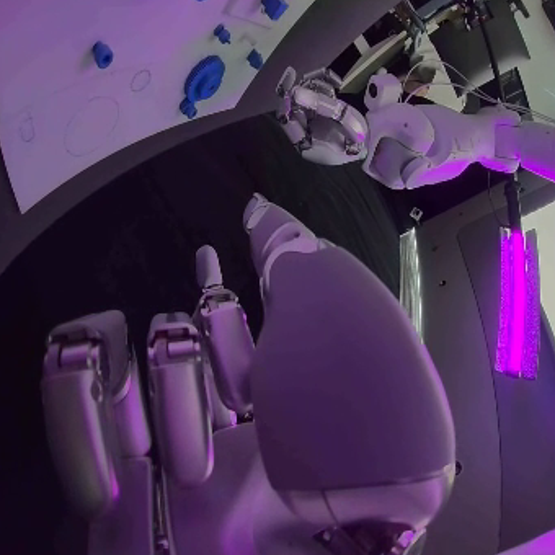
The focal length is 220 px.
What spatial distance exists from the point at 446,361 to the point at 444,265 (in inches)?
36.89

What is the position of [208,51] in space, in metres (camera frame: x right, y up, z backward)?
(-0.083, 0.225, -0.211)

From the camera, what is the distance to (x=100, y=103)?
145 mm

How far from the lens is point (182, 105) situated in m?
0.261

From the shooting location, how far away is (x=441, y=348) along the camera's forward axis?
1378 millimetres

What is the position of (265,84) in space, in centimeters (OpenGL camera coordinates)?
(-2.6, 35.5, -43.4)

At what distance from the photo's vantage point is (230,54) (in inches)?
9.80

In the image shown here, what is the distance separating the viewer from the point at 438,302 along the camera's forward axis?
1660 millimetres

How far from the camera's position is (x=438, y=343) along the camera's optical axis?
4.675 feet

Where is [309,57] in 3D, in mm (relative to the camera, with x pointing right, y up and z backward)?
(80, 438, -446)

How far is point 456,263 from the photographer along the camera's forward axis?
174.0cm

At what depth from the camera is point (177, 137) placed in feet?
1.164

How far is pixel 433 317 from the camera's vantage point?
1.608m
